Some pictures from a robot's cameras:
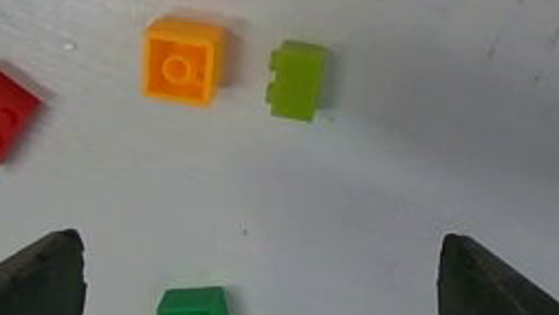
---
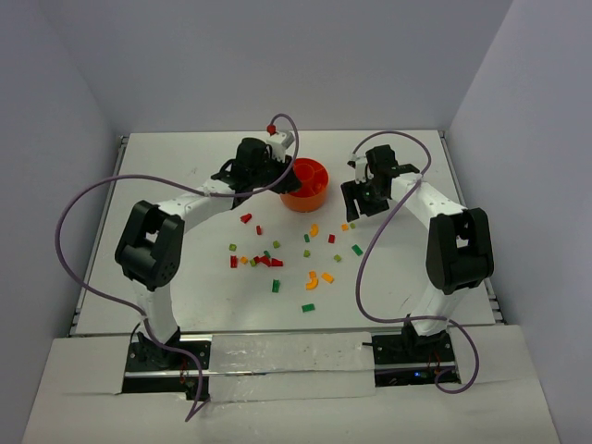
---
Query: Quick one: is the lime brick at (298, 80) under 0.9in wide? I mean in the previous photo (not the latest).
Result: Yes.
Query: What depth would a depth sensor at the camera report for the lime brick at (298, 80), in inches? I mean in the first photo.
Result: 8in.
